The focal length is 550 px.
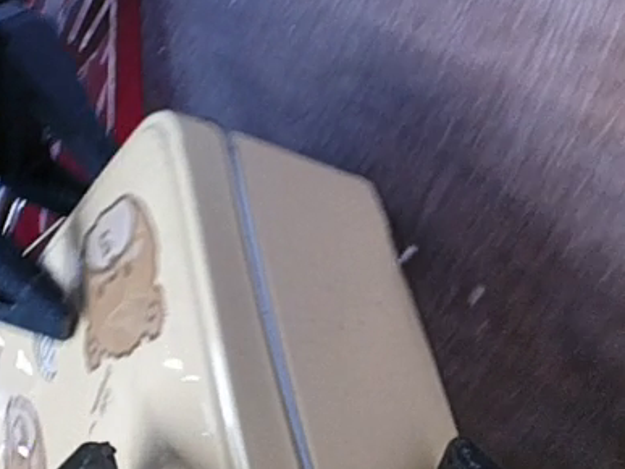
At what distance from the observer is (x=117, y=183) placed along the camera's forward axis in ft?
0.379

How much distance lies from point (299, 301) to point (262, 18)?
127mm

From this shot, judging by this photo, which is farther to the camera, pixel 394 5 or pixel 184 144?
pixel 394 5

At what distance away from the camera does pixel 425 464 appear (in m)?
0.102

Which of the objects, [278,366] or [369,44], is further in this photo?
[369,44]

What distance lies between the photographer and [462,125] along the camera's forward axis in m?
0.130

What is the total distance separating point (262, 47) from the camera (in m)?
0.186

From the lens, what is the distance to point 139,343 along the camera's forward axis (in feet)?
0.332

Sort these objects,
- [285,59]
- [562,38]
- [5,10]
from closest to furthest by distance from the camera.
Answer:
[562,38]
[5,10]
[285,59]

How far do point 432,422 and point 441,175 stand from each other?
5.9cm

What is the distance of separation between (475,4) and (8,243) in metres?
0.131

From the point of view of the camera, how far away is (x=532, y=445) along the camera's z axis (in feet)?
0.349

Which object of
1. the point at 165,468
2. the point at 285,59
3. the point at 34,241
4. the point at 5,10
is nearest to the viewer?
the point at 165,468

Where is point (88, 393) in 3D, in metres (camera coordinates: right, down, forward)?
(-0.051, 0.038, 0.117)

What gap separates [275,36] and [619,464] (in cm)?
16.4

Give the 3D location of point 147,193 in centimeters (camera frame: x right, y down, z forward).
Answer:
(-3.2, -0.8, 10.5)

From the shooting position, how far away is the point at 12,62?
0.141 metres

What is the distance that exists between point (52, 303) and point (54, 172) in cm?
7.0

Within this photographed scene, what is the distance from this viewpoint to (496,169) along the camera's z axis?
12.2cm

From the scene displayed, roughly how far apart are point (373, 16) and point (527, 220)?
0.078m

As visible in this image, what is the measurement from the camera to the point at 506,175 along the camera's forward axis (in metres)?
0.120

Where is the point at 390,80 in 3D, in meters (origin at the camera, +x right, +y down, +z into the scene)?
(0.022, -0.042, 0.147)
